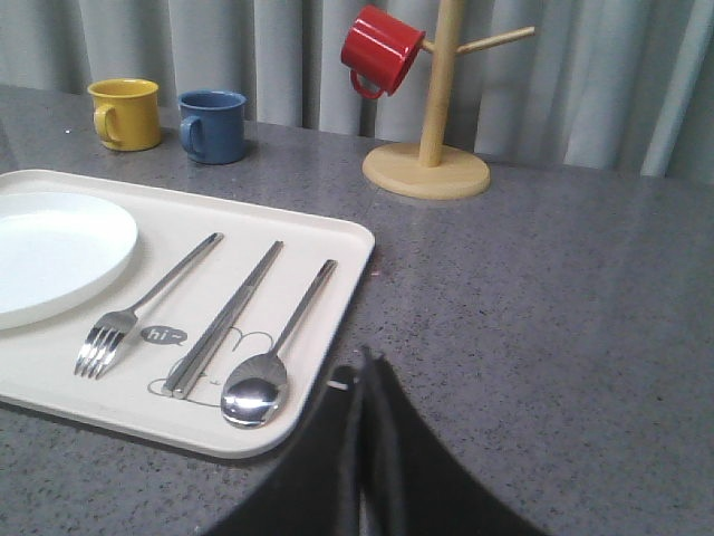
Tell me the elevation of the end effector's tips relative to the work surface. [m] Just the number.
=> 0.160
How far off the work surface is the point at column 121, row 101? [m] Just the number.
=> 0.058
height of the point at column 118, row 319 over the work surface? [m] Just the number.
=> 0.016
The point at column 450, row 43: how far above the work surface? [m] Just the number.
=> 0.144
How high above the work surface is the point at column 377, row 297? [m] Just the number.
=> 0.000
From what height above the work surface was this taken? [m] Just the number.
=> 0.247
